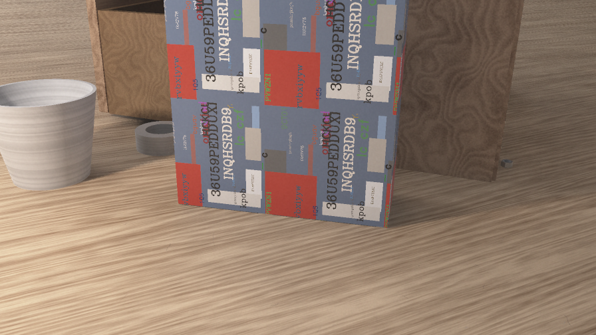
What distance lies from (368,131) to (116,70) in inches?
13.63

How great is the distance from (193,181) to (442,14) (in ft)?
0.803

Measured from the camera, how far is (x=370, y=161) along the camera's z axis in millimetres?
420

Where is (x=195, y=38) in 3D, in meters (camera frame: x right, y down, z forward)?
(-0.072, -0.091, 0.414)

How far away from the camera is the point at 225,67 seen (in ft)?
1.370

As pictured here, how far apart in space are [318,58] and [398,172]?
0.177 meters

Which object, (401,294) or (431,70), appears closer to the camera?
(401,294)

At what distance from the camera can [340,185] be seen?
0.432 metres

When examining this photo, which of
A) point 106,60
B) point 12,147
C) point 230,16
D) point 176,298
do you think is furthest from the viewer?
point 106,60

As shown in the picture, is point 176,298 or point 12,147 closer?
point 176,298

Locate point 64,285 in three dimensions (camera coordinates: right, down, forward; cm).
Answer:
(-14.5, 7.3, 36.3)

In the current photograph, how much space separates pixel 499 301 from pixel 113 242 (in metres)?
0.260

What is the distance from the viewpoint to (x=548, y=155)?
0.584 metres

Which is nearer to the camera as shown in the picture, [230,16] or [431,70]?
[230,16]

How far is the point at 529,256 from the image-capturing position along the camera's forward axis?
40.3 centimetres

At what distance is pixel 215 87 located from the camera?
42.5 centimetres

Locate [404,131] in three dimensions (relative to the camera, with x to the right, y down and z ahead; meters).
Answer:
(0.097, -0.033, 0.531)

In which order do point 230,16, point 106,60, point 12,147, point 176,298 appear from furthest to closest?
1. point 106,60
2. point 12,147
3. point 230,16
4. point 176,298

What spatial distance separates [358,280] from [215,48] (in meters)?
0.188

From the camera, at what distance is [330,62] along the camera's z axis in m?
0.400

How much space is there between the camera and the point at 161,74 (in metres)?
0.620

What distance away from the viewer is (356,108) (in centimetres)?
40.8

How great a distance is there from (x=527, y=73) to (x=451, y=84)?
48.0cm
